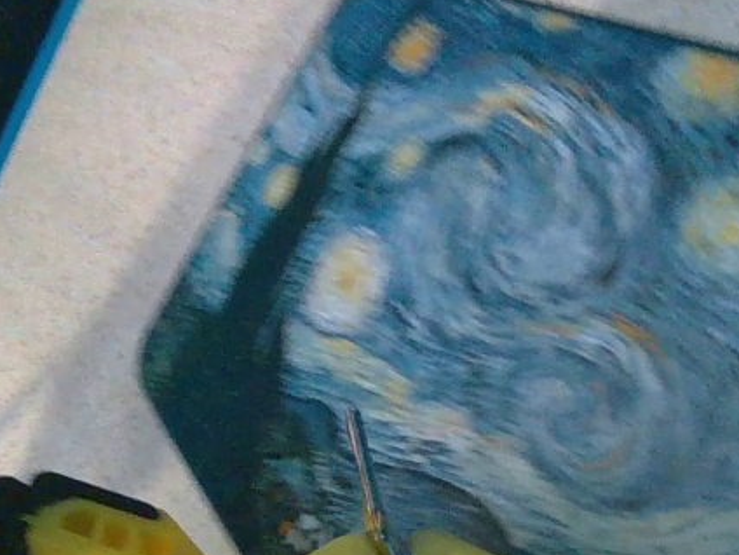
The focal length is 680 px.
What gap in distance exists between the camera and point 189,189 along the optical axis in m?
0.358

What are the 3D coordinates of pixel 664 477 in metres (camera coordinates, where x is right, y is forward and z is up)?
(0.041, 0.091, -0.028)

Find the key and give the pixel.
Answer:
(368, 496)

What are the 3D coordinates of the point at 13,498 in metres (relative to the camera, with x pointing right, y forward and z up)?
(-0.102, 0.194, -0.063)

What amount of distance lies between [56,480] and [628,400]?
0.178 metres

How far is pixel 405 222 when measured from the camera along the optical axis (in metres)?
0.140

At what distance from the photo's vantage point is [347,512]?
0.126m

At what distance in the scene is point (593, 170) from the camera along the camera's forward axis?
11.4 centimetres

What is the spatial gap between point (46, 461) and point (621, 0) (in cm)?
35.1

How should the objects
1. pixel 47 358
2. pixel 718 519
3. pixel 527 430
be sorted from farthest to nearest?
1. pixel 47 358
2. pixel 527 430
3. pixel 718 519

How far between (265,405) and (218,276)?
4.3cm

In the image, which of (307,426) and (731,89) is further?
(307,426)

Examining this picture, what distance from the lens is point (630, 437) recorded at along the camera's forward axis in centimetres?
9.6

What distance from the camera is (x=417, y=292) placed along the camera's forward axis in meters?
0.132

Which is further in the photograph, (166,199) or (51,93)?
(51,93)

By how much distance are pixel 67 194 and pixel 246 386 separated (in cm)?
36.4

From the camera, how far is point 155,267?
0.355 metres

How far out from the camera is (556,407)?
10.5 centimetres
